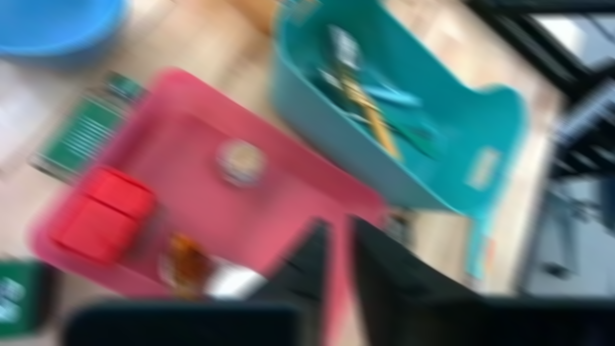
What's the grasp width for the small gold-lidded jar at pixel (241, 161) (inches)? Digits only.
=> 1.5
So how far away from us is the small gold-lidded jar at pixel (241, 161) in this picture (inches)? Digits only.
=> 11.4
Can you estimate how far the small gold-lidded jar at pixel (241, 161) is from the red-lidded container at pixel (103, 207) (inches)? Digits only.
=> 4.5
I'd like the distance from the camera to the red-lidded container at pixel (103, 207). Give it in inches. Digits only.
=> 8.8
